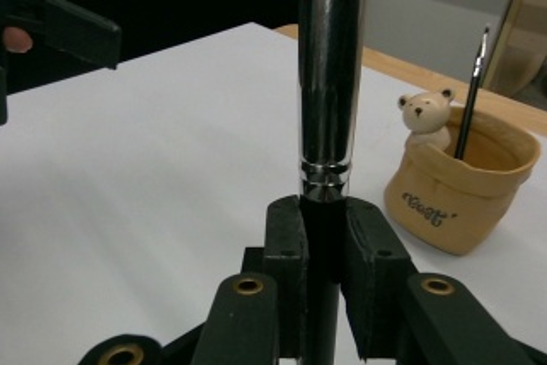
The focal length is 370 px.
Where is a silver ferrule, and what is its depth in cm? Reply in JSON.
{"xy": [345, 33], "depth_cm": 6.5}
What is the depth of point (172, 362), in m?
0.06
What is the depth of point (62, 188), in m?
0.32
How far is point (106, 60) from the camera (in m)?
0.21
